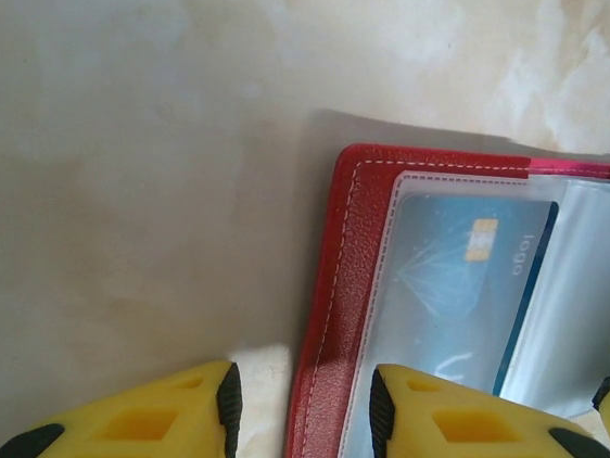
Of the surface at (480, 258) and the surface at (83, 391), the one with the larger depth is the surface at (480, 258).
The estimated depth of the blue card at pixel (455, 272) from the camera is 10.4 centimeters.
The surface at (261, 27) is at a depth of 7.4 centimeters.
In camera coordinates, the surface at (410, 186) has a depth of 9.0 centimeters.
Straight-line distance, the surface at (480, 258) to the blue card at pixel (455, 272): 0.8 centimeters.
